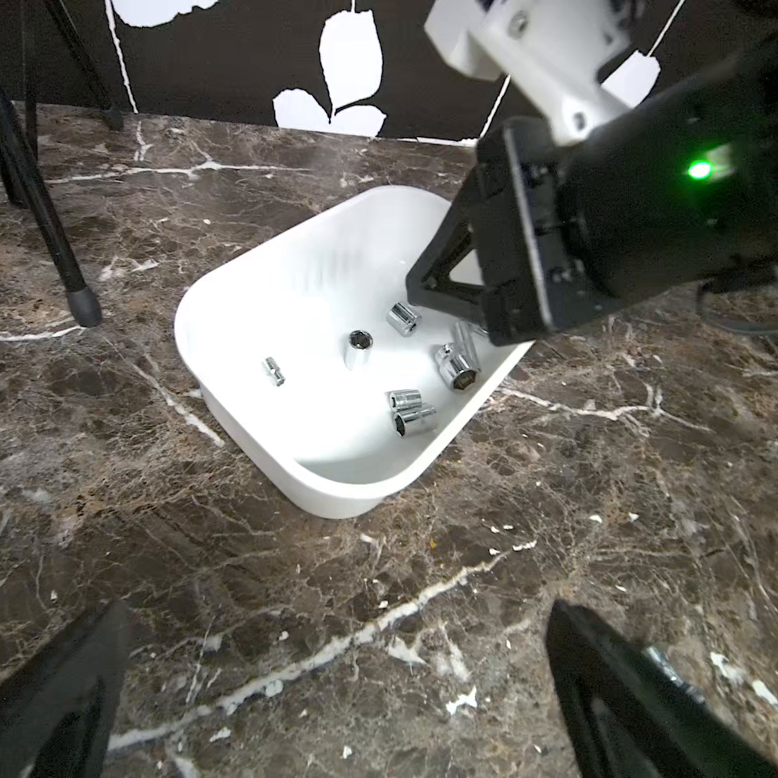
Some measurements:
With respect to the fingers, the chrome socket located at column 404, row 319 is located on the right.
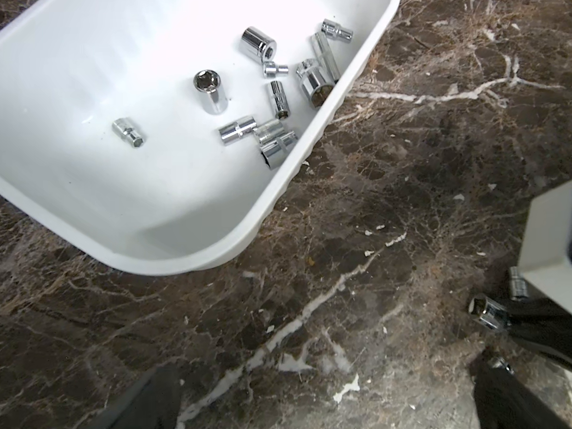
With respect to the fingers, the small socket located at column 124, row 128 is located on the left.
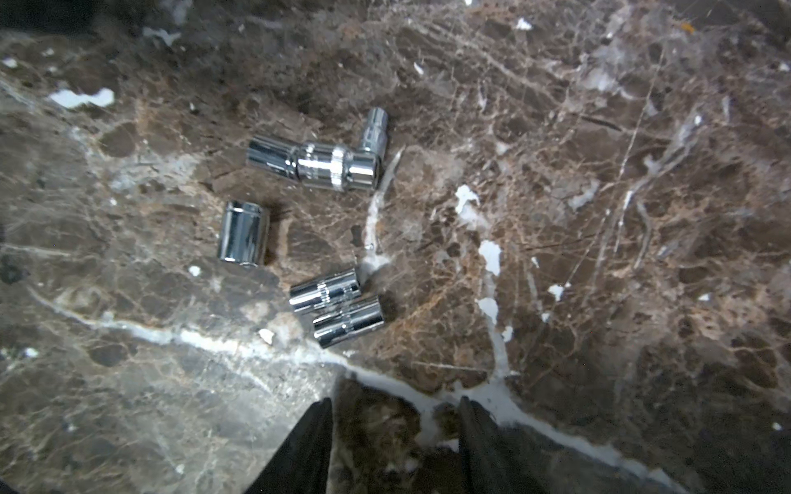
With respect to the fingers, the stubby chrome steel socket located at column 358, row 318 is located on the left.
